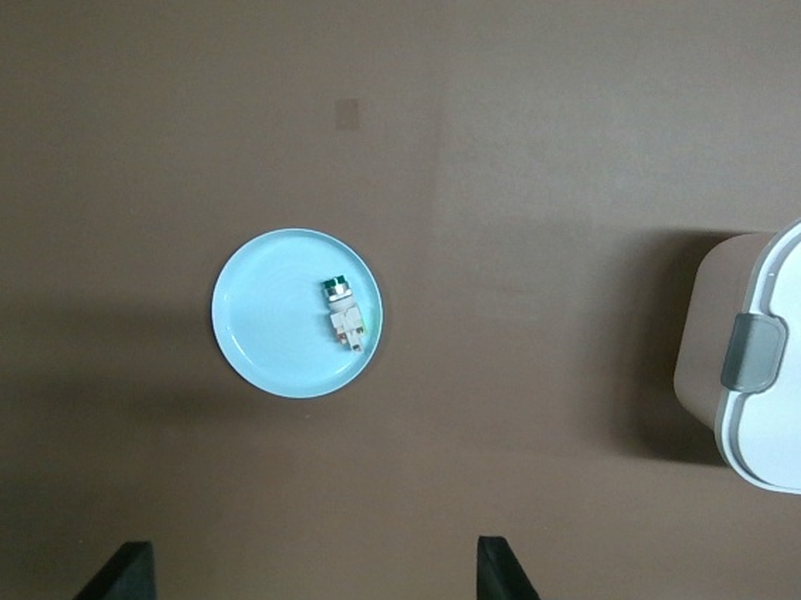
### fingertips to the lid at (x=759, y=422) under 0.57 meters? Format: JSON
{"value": true}

